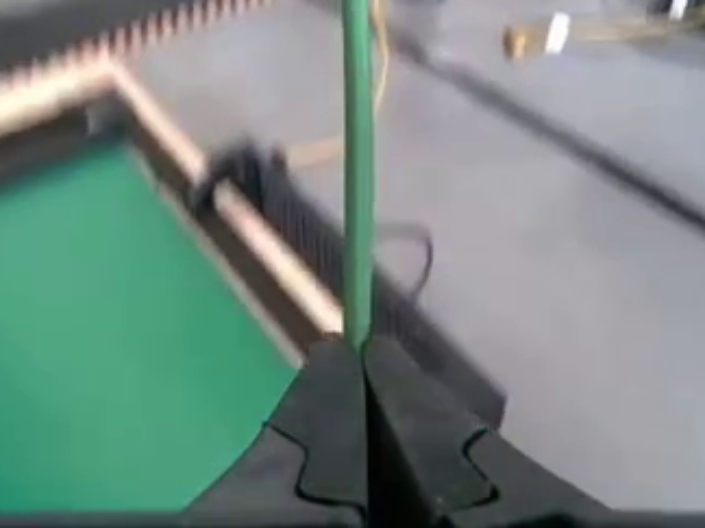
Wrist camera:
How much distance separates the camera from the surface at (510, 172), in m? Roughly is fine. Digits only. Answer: 2.22
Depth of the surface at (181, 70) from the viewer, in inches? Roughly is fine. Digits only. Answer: 101
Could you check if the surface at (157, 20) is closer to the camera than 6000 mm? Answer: Yes.
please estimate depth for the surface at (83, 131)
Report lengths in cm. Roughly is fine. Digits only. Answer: 68
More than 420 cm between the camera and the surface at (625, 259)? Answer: No.
